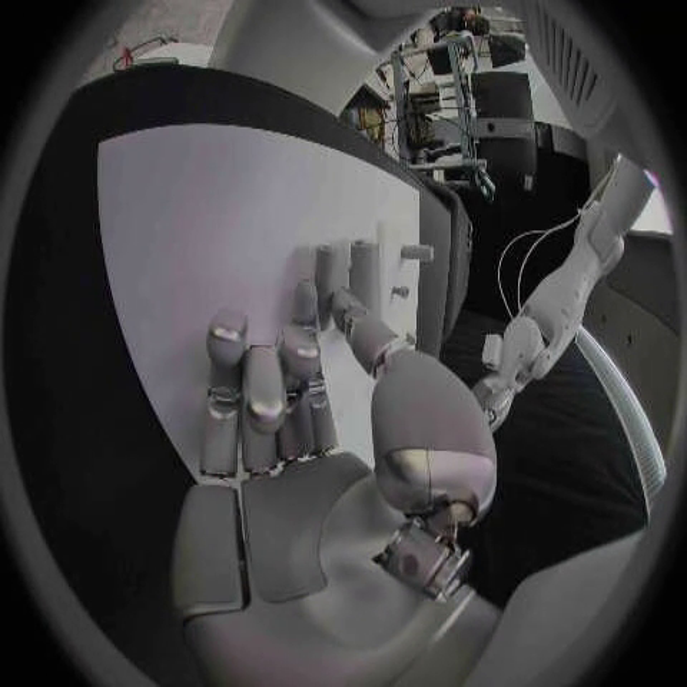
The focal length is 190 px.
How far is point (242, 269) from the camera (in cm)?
9.9
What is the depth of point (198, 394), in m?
0.090
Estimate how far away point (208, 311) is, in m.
0.088
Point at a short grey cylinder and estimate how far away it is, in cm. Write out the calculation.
Position in the image: (364, 278)
Opposite edges: (349, 277), (379, 277)
Size in pixels = 379 - 349 = 30 px
Real size ~ 2.5 cm
Distance from the camera = focal length * real size / size in pixels = 190 * 2.5 / 30 = 15.8 cm
